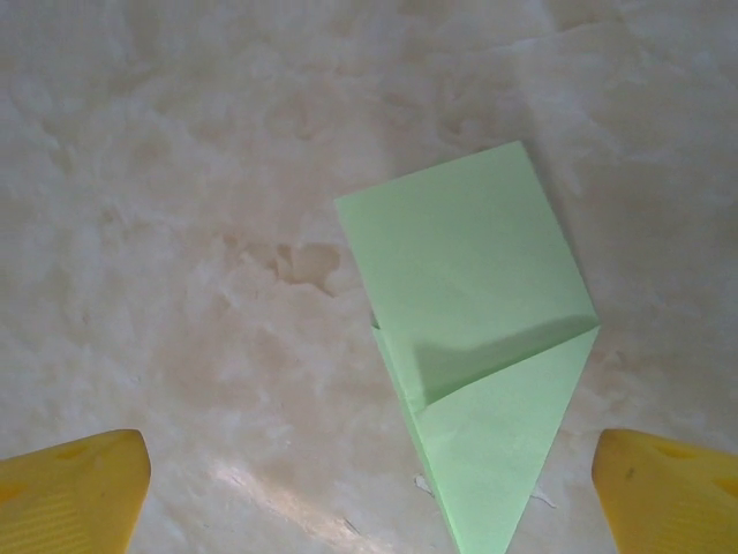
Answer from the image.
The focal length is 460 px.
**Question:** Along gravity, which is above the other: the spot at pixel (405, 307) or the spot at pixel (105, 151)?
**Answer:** The spot at pixel (405, 307)

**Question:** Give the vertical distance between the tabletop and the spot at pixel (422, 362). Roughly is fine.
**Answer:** 0.02 m

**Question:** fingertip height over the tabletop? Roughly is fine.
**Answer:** 0.14 m

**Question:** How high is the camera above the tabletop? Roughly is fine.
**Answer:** 0.23 m

